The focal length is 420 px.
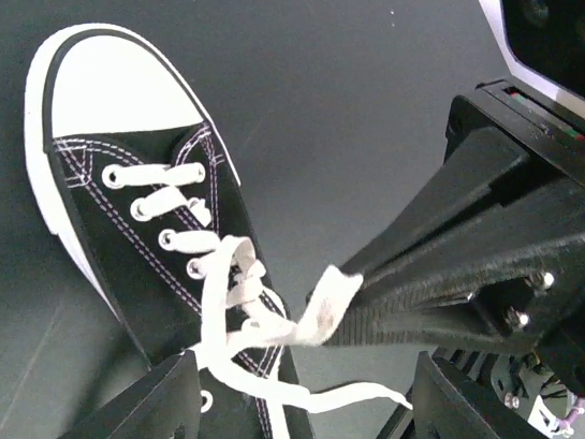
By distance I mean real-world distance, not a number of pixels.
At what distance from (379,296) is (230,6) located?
0.24m

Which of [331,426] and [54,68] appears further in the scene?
[331,426]

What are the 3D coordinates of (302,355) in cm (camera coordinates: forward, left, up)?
(25.2, -0.6, -8.2)

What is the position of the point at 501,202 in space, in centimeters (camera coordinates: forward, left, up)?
(12.6, -6.4, 0.5)

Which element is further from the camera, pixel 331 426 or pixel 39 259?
pixel 331 426

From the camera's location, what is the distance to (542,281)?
0.11 m

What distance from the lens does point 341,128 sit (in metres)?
0.32

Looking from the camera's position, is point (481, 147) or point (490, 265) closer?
point (490, 265)

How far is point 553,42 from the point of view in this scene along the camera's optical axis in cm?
10.5

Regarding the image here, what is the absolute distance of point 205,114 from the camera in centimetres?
21.8

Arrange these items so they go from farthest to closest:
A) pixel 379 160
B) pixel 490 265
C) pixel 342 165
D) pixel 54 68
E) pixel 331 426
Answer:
pixel 379 160 → pixel 342 165 → pixel 331 426 → pixel 54 68 → pixel 490 265

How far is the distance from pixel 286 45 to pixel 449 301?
23.4 centimetres

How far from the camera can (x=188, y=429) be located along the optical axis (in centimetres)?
8.6

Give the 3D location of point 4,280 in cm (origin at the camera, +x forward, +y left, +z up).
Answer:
(17.3, 11.8, -2.5)

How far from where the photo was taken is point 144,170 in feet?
0.57

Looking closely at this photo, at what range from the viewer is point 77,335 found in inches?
7.25

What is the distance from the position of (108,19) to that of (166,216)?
0.13 meters

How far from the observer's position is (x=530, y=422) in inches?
14.66

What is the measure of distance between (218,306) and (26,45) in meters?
0.16

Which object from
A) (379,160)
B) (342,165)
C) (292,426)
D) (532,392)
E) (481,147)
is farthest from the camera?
(532,392)

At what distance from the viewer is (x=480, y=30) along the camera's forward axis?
1.714ft

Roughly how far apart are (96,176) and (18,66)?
76mm

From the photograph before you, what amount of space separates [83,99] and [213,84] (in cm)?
10.0
